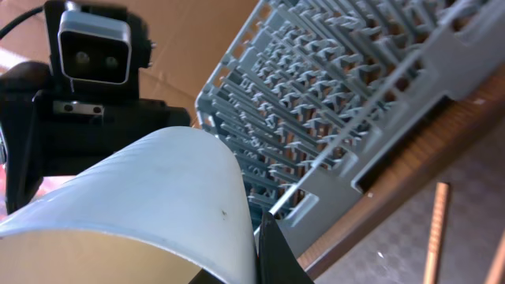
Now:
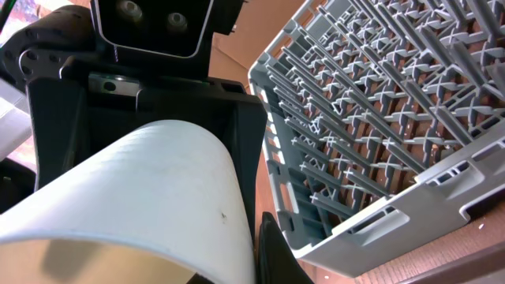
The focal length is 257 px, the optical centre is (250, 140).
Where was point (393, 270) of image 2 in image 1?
[320, 246]
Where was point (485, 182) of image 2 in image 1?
[360, 160]
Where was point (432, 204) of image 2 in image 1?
[331, 183]
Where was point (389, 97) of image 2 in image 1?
[305, 108]
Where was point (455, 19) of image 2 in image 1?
[341, 45]
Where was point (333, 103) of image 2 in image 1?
[267, 120]
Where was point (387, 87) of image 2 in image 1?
[303, 101]
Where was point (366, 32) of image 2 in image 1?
[285, 59]
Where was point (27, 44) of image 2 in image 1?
moved
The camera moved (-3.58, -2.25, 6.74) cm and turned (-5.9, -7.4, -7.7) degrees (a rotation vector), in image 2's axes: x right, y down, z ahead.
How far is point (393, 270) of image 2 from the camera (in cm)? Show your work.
Same point in image 1: (320, 246)
Lens distortion: small
Corrected for the turn = (320, 246) rotated by (5.9, 7.4, 7.7) degrees = (340, 230)
Disparity in x = 340 − 393 = -53 px
Pixels from centre = 340 − 250 = 90 px
Depth = (focal length × move right − pixels from centre × move ahead) ÷ disparity = (257 × (-3.58) − 90 × 6.74) ÷ (-53) = (-920.06 − 606.6) ÷ (-53) = -1526.66 ÷ (-53) = 28.8 cm
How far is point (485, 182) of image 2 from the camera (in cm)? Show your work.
Same point in image 1: (360, 160)
Lens distortion: small
Corrected for the turn = (360, 160) rotated by (5.9, 7.4, 7.7) degrees = (399, 152)
Disparity in x = 399 − 485 = -86 px
Pixels from centre = 399 − 250 = 149 px
Depth = (focal length × move right − pixels from centre × move ahead) ÷ disparity = (257 × (-3.58) − 149 × 6.74) ÷ (-86) = (-920.06 − 1004.26) ÷ (-86) = -1924.32 ÷ (-86) = 22.4 cm
